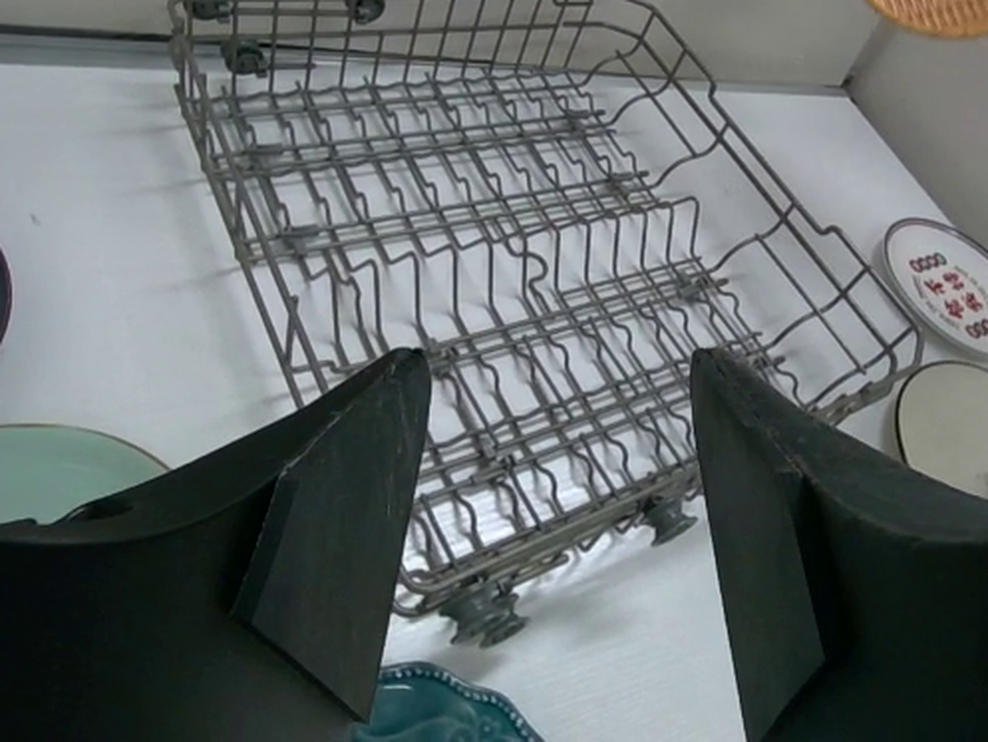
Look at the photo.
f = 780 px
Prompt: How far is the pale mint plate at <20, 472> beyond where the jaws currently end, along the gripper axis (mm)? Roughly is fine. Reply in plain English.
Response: I'd say 88mm.

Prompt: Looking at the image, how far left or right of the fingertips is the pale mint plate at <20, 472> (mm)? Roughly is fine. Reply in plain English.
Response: Roughly 281mm left for the pale mint plate at <20, 472>.

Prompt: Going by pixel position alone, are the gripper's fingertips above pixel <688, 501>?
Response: Yes.

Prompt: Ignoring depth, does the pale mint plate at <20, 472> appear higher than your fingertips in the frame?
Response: No.

